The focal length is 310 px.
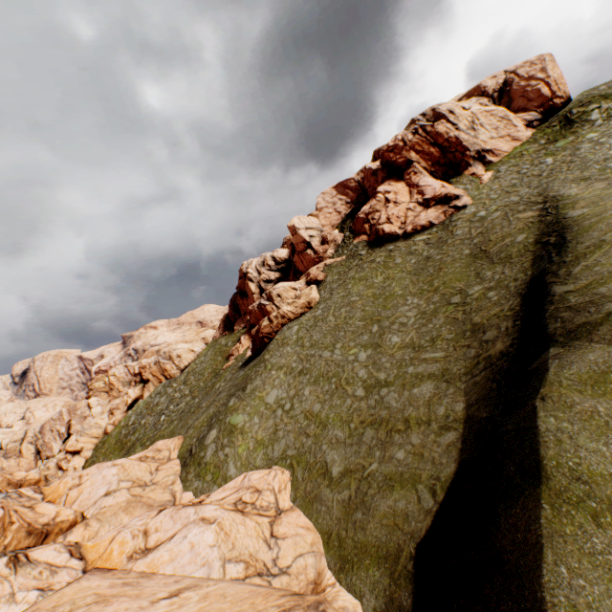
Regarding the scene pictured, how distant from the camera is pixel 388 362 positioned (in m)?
23.3

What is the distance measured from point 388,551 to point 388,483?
3007 mm

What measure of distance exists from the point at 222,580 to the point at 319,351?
62.5 ft

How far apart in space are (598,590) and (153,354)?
75.6 meters

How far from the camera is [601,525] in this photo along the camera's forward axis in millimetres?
6891

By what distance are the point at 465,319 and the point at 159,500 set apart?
79.2 ft

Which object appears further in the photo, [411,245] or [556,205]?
[411,245]

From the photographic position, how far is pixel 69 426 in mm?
61625

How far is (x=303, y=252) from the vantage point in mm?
50250

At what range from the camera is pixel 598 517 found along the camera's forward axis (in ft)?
23.0

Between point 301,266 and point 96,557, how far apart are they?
42.0 m

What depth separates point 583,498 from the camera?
24.1 ft

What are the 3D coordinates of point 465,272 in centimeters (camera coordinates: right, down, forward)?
(1355, -289, 2605)

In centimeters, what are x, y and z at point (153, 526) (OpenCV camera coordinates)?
(-793, 1146, 1591)

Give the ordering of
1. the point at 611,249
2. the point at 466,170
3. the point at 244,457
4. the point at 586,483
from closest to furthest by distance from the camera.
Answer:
the point at 586,483, the point at 611,249, the point at 244,457, the point at 466,170

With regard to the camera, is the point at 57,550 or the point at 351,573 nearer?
the point at 351,573

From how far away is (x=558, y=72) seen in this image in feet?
135

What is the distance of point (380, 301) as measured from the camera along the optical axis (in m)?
30.5

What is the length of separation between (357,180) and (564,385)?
48.3 metres

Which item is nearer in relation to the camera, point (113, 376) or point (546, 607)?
point (546, 607)

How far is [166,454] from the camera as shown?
29562mm

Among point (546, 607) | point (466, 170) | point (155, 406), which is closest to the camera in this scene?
point (546, 607)

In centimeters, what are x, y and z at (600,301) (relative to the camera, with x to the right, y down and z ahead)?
(1158, -17, 1205)
